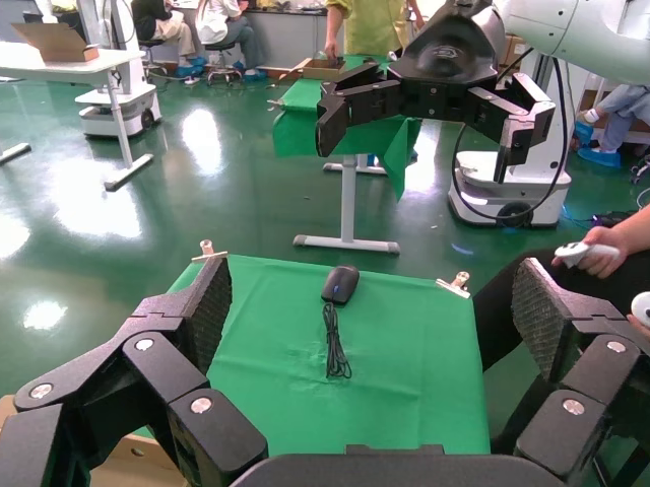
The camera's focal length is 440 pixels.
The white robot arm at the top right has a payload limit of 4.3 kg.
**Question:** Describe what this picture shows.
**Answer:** A robot gripper is held over a green-covered table with a computer mouse on it, in a room with a shiny green floor, other robots and several people.

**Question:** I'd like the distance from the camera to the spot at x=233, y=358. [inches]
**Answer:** 29.1 in.

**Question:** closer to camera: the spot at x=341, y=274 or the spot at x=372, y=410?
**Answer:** The spot at x=372, y=410.

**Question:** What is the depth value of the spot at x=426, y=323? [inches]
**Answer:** 32.0 in.

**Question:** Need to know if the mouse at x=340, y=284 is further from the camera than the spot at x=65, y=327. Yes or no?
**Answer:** No.

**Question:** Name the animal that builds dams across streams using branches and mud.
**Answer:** Beaver

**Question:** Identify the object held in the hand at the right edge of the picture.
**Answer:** It is a white handheld device that looks like a controller.

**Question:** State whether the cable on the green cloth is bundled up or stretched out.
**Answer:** Bundled up

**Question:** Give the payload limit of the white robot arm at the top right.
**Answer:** 4.3 kg

